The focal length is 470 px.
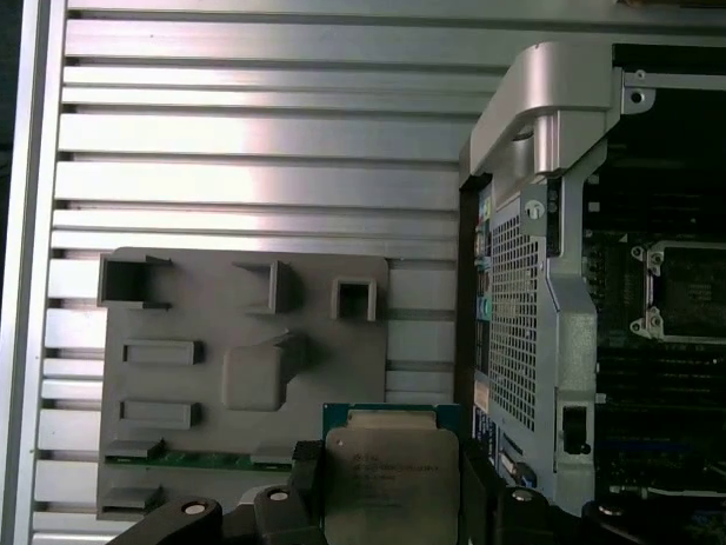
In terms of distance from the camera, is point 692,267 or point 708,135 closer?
point 708,135

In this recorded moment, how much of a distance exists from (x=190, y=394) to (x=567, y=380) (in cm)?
27.8

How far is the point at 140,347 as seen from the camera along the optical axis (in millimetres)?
351

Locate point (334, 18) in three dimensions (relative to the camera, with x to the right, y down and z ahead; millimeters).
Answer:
(-23, -210, 385)

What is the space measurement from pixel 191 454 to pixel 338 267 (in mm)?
180

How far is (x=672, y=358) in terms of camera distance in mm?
341

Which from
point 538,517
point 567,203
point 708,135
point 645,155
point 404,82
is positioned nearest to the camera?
point 538,517

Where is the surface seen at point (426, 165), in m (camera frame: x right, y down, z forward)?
(0.051, -0.086, 0.375)

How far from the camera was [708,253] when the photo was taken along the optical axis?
344mm

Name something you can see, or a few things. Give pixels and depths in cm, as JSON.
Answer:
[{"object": "cpu", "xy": [387, 487], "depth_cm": 14.6}]

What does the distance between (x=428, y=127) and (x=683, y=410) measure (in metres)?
0.29

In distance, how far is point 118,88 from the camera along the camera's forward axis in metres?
0.38

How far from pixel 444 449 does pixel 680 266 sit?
294mm

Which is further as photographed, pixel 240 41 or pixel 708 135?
pixel 240 41

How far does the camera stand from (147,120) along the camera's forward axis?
380mm

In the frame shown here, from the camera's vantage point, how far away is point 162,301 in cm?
36.3

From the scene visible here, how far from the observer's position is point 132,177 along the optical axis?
1.237 ft

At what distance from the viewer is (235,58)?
1.255 feet
